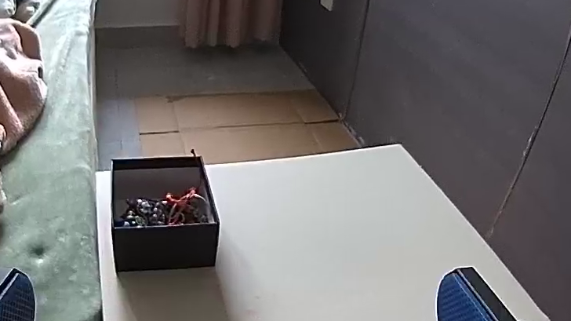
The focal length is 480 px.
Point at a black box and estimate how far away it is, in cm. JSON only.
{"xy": [143, 249], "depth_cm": 45.2}
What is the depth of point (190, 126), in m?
1.560
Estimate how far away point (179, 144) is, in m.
1.476
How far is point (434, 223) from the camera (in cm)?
55.5
